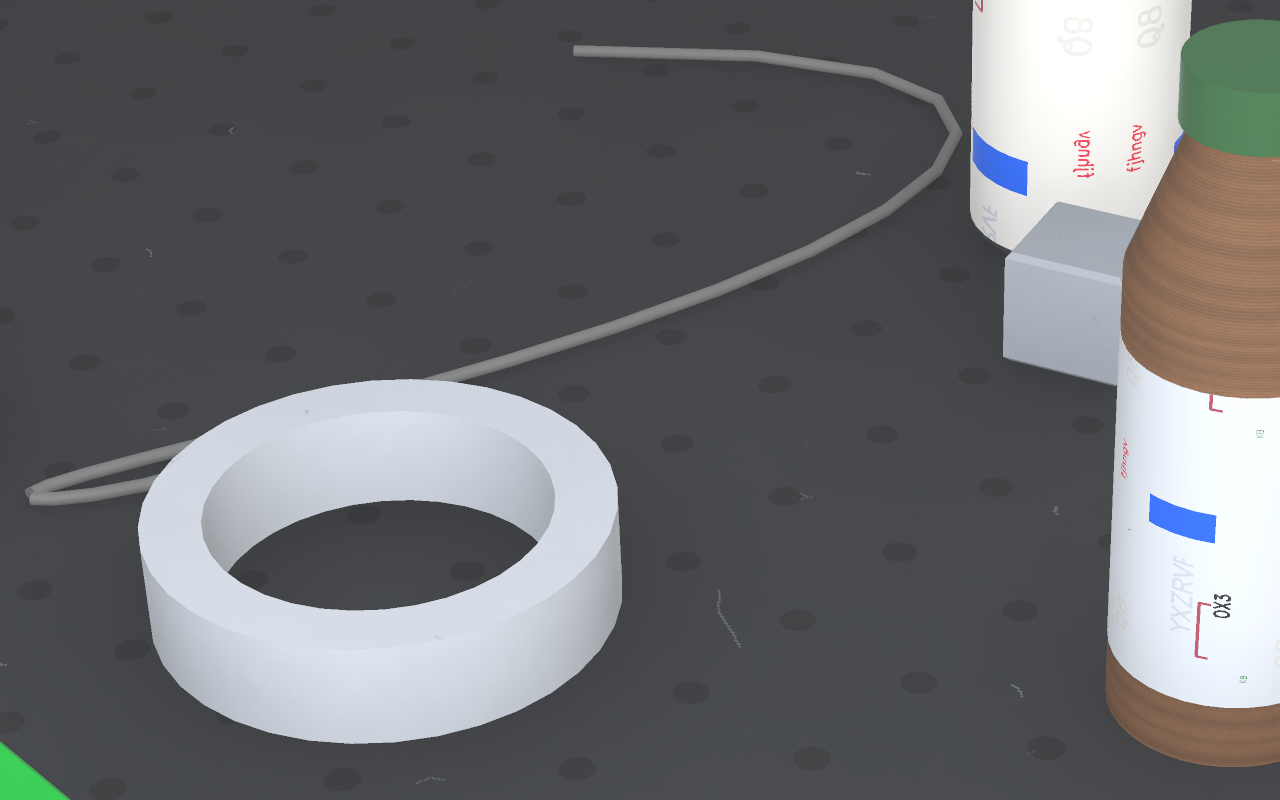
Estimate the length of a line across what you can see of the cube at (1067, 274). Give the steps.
Real size ≈ 4.0 cm
Endpoints: (1054, 370), (1077, 206)
Apparent size = √((1077 - 1054)² + (370 - 206)²) = 166 px
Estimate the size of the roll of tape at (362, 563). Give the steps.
Real size ≈ 10.0 cm
Endpoints: (146, 591), (619, 531)
Apparent size = √((619 - 146)² + (591 - 531)²) = 477 px
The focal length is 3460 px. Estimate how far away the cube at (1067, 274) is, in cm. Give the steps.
Distance from the camera = focal length × real size / apparent size = 3460 × 4.0 / 166 = 83.4 cm
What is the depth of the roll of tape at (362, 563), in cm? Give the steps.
Distance from the camera = focal length × real size / apparent size = 3460 × 10.0 / 477 = 72.5 cm
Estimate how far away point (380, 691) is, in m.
0.705
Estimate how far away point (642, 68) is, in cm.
96.6
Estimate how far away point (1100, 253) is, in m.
0.811
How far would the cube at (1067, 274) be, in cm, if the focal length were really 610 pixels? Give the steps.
Distance from the camera = focal length × real size / apparent size = 610 × 4.0 / 166 = 14.7 cm
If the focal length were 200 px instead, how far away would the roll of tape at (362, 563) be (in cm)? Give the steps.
Distance from the camera = focal length × real size / apparent size = 200 × 10.0 / 477 = 4.2 cm
